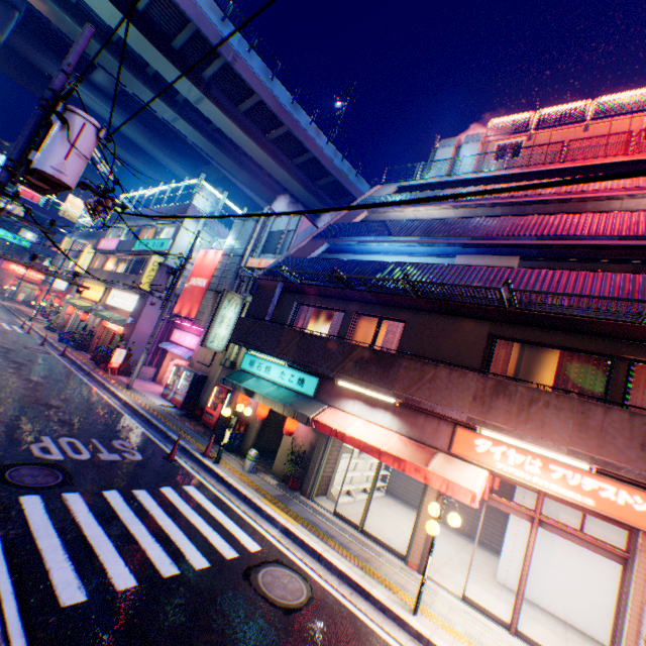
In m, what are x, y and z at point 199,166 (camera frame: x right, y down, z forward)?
(-17.01, -21.59, 44.44)

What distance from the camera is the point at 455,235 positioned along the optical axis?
40.0ft

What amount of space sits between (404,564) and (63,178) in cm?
1273

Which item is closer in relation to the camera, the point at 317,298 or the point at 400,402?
the point at 400,402

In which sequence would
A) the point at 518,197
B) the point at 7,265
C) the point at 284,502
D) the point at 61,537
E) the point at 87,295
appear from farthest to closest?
the point at 7,265 → the point at 87,295 → the point at 518,197 → the point at 284,502 → the point at 61,537

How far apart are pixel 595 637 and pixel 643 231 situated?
11002 millimetres

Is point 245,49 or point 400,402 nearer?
point 400,402

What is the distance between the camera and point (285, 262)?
48.8 feet

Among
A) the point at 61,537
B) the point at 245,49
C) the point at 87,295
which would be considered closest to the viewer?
the point at 61,537

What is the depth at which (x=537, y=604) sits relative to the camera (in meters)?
9.36

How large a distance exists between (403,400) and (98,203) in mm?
9227

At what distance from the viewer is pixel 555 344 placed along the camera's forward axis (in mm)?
8578

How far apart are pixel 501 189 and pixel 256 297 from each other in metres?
12.8

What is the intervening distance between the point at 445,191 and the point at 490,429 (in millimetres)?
13027

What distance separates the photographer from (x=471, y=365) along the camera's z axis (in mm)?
9492

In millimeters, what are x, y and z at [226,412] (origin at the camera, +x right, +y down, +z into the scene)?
(-3388, 3139, 11352)

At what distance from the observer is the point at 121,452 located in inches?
398

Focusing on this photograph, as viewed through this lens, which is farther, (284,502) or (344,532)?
(284,502)

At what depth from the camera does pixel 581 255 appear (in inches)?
409

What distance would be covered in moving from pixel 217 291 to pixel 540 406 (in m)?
17.8

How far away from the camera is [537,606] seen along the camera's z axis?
9227mm

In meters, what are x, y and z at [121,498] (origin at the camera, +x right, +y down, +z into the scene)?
(-4.78, 4.16, 7.67)

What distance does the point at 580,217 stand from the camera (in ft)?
35.2
